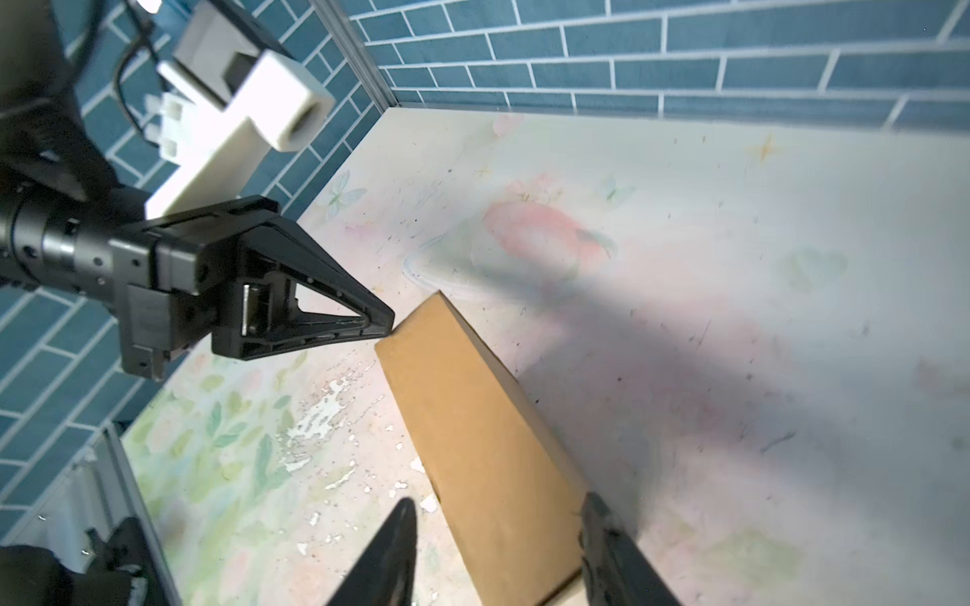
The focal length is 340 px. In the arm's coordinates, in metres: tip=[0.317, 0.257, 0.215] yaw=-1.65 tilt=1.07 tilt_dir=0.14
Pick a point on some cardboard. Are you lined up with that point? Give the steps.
Cardboard: pixel (510, 487)
Going straight down, the gripper lands at: (539, 520)
Error right in the picture ≈ -0.011 m
Error up in the picture ≈ 0.012 m
Picture right, in the arm's axes = (cos(yaw), sin(yaw)) = (cos(-1.65), sin(-1.65)) = (-0.079, -0.997)
Picture up, in the arm's axes = (-sin(yaw), cos(yaw)) = (0.997, -0.079)
Move = error right × picture right + error up × picture up = -0.011 × (-0.079, -0.997) + 0.012 × (0.997, -0.079) = (0.013, 0.010) m
Target = tip + move = (0.317, 0.257) + (0.013, 0.010) = (0.330, 0.267) m
Distance to move = √(0.013² + 0.010²) = 0.016 m
Lined up (within 0.02 m)? 0.016 < 0.02, so yes
